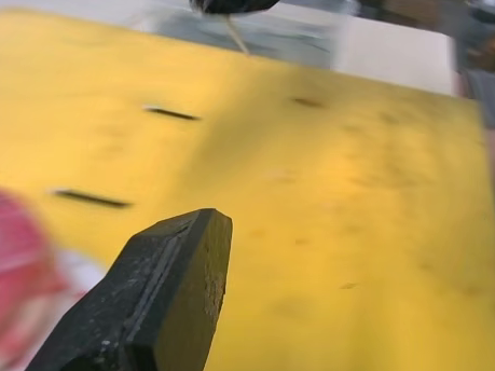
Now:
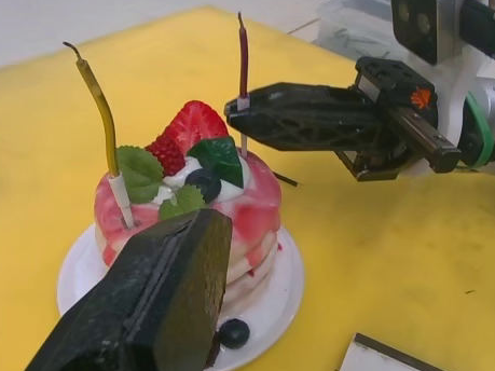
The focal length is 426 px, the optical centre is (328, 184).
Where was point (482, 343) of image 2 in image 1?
[368, 347]
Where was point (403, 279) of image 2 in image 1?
[268, 292]
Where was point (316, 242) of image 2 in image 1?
hidden
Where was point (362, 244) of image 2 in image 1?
hidden
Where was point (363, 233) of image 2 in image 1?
hidden
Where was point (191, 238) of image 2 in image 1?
on the gripper
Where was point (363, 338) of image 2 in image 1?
out of view
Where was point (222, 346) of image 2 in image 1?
out of view
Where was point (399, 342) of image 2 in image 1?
out of view
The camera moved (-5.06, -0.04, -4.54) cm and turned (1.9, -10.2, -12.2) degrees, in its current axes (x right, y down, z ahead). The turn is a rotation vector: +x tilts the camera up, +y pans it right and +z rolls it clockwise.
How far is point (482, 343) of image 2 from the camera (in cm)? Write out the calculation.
Same point in image 1: (368, 347)
Lens distortion: small
Corrected for the turn = (368, 347) rotated by (-1.9, 10.2, 12.2) degrees = (408, 381)
Parallax in x = 408 - 482 = -74 px
Pixels from centre = 408 - 328 = 80 px
Depth = (focal length × move right - pixels from centre × move ahead) / parallax = (426 × (-5.06) - 80 × (-4.54)) / (-74) = (-2155.56 - (-363.2)) / (-74) = -1792.36 / (-74) = 24.2 cm
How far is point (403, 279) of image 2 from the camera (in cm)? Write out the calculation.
Same point in image 1: (268, 292)
Lens distortion: small
Corrected for the turn = (268, 292) rotated by (-1.9, 10.2, 12.2) degrees = (321, 298)
Parallax in x = 321 - 403 = -82 px
Pixels from centre = 321 - 328 = -7 px
Depth = (focal length × move right - pixels from centre × move ahead) / parallax = (426 × (-5.06) - (-7) × (-4.54)) / (-82) = (-2155.56 - 31.78) / (-82) = -2187.34 / (-82) = 26.7 cm
